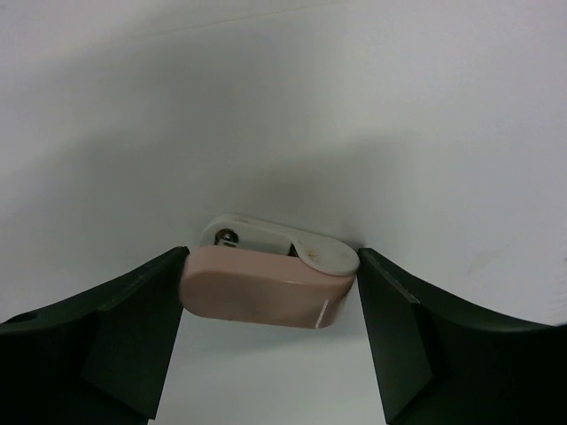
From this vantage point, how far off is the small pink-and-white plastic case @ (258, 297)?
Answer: 12.2 centimetres
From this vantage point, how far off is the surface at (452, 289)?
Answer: 15.2 centimetres
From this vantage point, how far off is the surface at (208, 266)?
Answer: 11.9 centimetres
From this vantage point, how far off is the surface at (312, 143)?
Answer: 13.2 centimetres
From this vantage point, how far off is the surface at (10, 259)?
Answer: 16.9 centimetres
